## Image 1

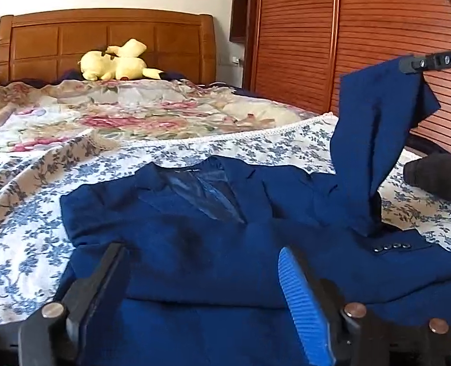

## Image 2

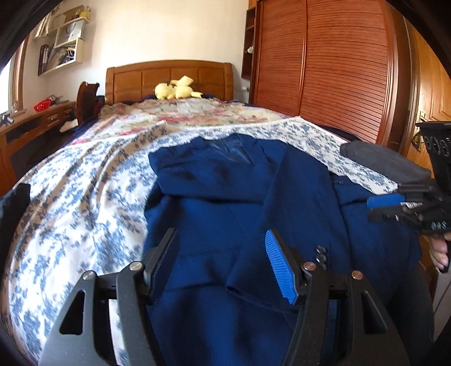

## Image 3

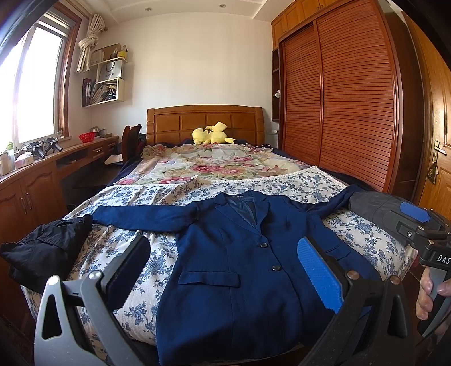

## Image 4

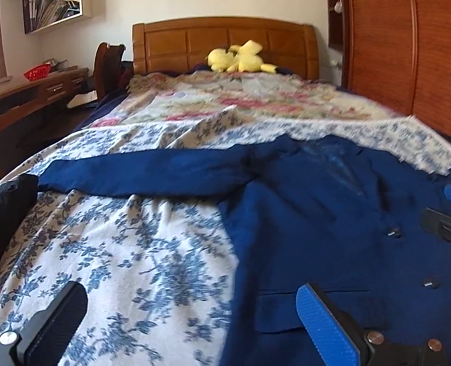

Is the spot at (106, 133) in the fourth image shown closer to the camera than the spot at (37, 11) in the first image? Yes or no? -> yes
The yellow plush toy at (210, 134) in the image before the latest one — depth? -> 1.89 m
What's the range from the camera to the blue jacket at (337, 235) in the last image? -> 0.28 m
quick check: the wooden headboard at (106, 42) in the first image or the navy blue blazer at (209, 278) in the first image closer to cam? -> the navy blue blazer
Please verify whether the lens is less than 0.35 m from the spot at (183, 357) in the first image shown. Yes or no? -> yes
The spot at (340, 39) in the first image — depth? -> 1.10 m
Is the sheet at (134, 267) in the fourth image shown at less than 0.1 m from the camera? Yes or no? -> no
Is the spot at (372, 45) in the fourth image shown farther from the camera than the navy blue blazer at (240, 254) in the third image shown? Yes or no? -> yes
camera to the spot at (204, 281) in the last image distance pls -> 0.22 m
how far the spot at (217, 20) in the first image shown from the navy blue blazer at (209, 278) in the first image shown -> 2.09 m
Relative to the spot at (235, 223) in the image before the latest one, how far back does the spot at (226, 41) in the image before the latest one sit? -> 1.16 m
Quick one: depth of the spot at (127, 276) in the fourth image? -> 0.22 m
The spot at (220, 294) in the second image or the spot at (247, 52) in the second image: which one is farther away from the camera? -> the spot at (247, 52) in the second image
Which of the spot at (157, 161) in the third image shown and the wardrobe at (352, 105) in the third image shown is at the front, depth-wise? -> the wardrobe at (352, 105) in the third image shown
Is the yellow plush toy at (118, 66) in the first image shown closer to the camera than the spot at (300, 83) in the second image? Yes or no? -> no
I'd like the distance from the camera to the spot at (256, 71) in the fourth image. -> 1.60 m
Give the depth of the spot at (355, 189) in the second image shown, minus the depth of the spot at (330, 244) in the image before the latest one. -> -0.09 m
